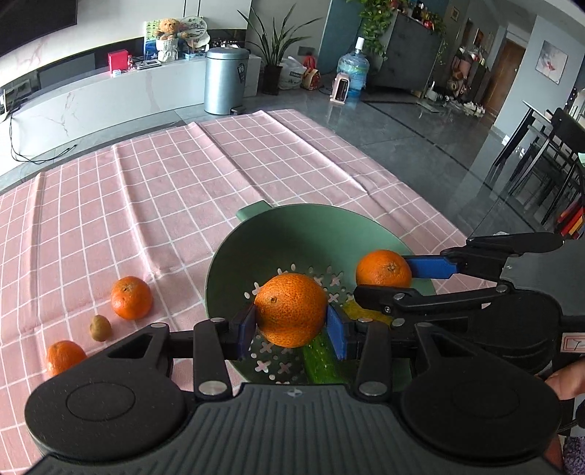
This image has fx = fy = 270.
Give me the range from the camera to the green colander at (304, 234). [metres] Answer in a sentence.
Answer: Measured from the camera, the green colander at (304, 234) is 0.282 m away.
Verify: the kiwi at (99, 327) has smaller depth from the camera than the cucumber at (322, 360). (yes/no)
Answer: no
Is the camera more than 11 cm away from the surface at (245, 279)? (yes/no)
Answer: yes
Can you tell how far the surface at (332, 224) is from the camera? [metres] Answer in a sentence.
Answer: From where the picture was taken, the surface at (332, 224) is about 0.278 m away.
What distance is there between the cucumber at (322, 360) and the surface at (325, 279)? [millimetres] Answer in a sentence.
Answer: Going straight from the cucumber at (322, 360) to the surface at (325, 279) covers 148 mm.
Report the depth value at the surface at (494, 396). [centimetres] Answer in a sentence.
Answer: The camera sees the surface at (494, 396) at a depth of 4.6 cm.
